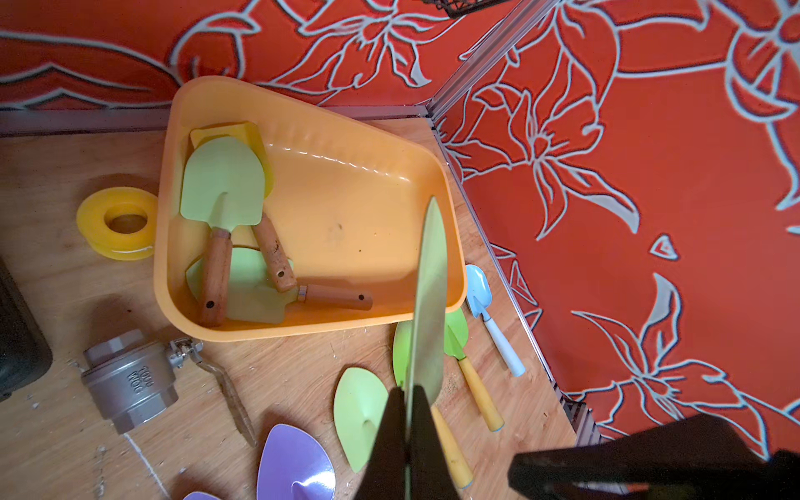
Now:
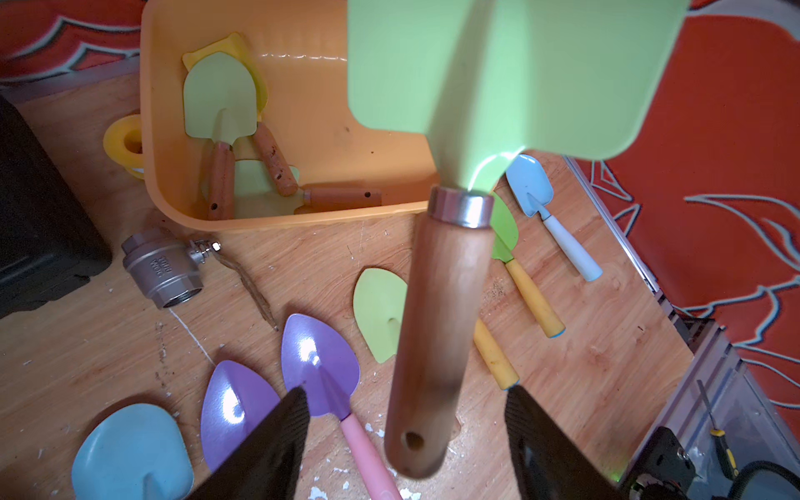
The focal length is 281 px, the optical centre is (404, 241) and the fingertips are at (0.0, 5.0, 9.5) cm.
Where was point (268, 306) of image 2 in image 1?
[246, 416]
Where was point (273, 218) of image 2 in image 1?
[276, 329]
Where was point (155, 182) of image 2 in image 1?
[165, 285]
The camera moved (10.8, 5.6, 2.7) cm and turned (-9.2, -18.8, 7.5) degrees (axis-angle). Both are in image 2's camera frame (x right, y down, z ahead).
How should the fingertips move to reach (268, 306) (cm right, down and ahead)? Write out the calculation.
In image 1: (246, 416)
Lens distortion: small
Corrected for the turn = (246, 416) rotated by (9.2, 18.8, -7.5) degrees = (375, 355)
Shift in x = 375 - 268 = 107 px
Pixels from centre = 375 - 404 = -29 px
Depth = (focal length * move right - pixels from centre * move ahead) / shift = (281 * 10.8 - (-29) * 2.7) / 107 = (3034.8 - (-78.3)) / 107 = 3113.1 / 107 = 29.1 cm
Right of the camera ≈ -14.2 cm
Down from the camera ≈ 6.3 cm
Offset = (right, down, depth) - fingertips = (-14.2, 6.3, 29.1) - (0.0, 5.0, 9.5) = (-14.2, 1.3, 19.6) cm
Between the fingers? no
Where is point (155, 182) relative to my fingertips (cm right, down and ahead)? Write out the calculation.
In image 1: (165, 285)
Lens distortion: small
Corrected for the turn = (165, 285) rotated by (9.2, 18.8, -7.5) degrees = (298, 255)
Shift in x = 298 - 155 = 143 px
Pixels from centre = 298 - 404 = -106 px
Depth = (focal length * move right - pixels from centre * move ahead) / shift = (281 * 10.8 - (-106) * 2.7) / 143 = (3034.8 - (-286.2)) / 143 = 3321 / 143 = 23.2 cm
Right of the camera ≈ -20.7 cm
Down from the camera ≈ -4.6 cm
Offset = (right, down, depth) - fingertips = (-20.7, -4.6, 23.2) - (0.0, 5.0, 9.5) = (-20.7, -9.6, 13.7) cm
Between the fingers? no
